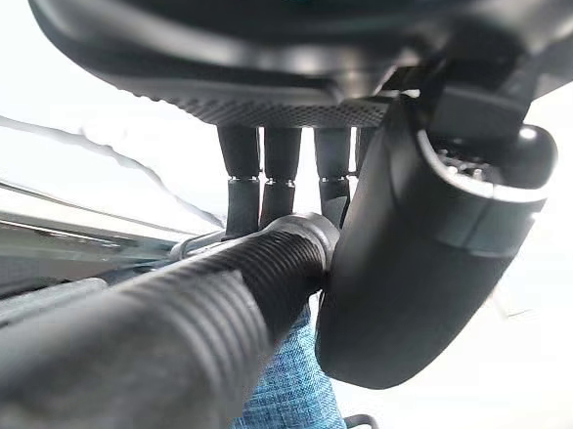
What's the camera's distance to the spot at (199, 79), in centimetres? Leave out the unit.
6.3
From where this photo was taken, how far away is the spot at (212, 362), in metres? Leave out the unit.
0.051
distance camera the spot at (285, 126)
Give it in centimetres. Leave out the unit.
9.7
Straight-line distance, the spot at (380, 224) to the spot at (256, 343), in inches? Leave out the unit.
1.4
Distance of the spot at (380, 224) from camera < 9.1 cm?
yes
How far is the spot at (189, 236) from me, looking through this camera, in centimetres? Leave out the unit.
50.7
